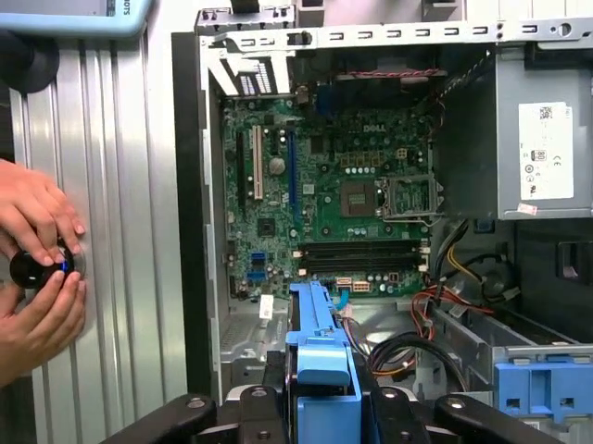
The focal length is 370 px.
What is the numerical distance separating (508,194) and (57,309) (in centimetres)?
49.0

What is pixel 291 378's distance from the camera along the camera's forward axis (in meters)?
0.12

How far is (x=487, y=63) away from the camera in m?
0.30

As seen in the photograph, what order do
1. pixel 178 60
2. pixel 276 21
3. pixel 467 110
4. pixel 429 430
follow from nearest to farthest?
pixel 429 430 → pixel 178 60 → pixel 276 21 → pixel 467 110

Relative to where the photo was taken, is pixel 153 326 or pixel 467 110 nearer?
pixel 467 110

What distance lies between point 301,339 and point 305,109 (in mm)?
344

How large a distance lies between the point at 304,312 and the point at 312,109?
1.008 ft

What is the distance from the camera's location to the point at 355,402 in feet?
0.37

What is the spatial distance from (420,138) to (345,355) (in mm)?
366

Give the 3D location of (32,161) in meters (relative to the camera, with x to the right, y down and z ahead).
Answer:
(-0.337, -0.084, 0.464)

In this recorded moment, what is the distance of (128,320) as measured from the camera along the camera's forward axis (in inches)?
18.64

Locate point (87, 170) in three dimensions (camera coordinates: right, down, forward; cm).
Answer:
(-26.6, -7.2, 46.4)

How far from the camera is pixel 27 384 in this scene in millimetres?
527

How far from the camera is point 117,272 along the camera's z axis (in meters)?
0.47

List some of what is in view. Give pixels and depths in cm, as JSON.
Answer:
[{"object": "black knob", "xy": [40, 268], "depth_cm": 42.4}]

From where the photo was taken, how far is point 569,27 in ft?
0.91

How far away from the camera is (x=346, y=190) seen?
1.434ft

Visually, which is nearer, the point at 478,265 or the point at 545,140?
the point at 545,140
